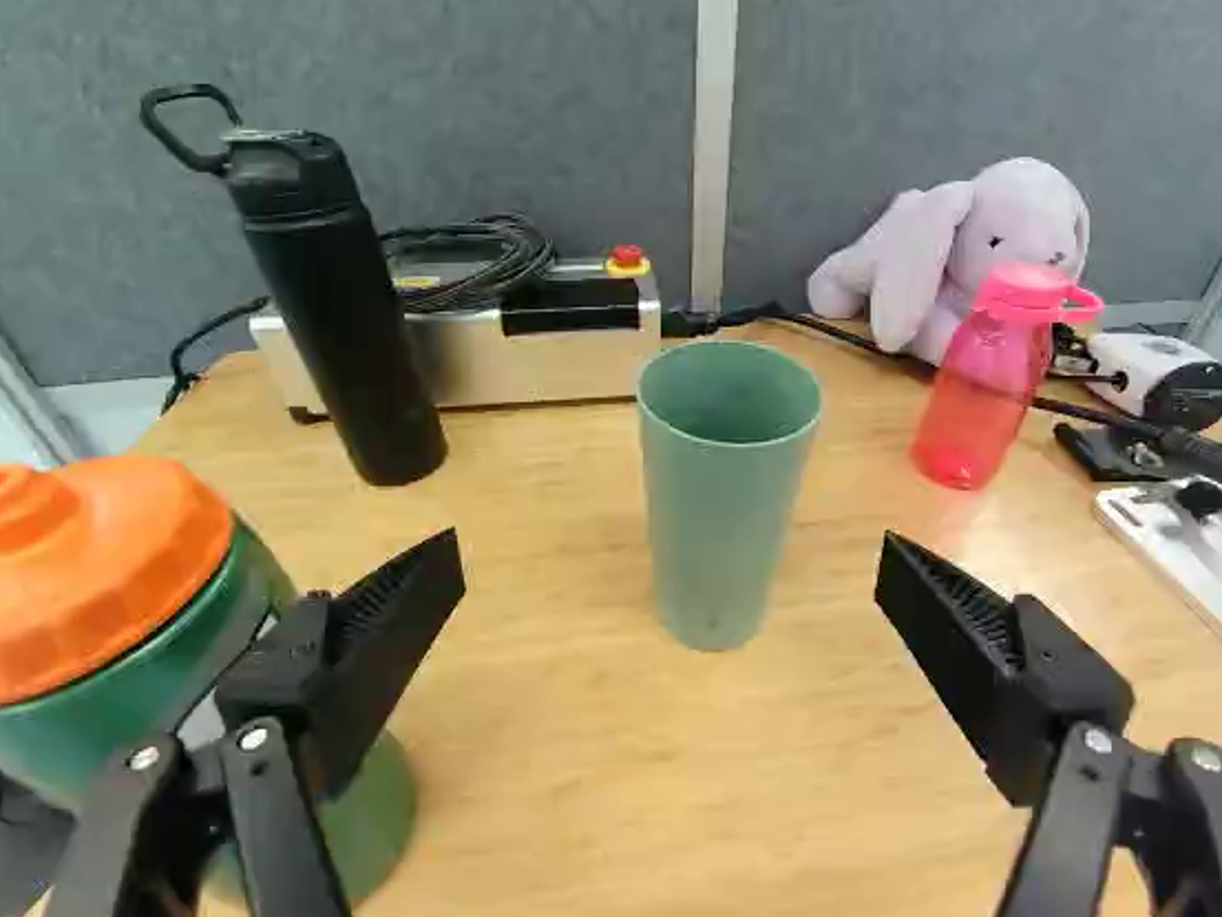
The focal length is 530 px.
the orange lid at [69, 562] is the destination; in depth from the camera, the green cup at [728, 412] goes closer
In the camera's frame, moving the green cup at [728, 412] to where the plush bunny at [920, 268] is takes 20.5 cm to the right, 14.1 cm up and 19.5 cm forward.
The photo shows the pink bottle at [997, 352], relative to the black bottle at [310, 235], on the right.
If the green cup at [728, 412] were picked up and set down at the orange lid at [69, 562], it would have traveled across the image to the left.
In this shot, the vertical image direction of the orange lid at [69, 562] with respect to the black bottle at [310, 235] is down.
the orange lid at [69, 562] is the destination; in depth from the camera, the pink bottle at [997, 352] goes closer
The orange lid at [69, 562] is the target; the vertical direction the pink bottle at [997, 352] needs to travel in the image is down.
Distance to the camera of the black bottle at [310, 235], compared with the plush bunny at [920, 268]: closer.
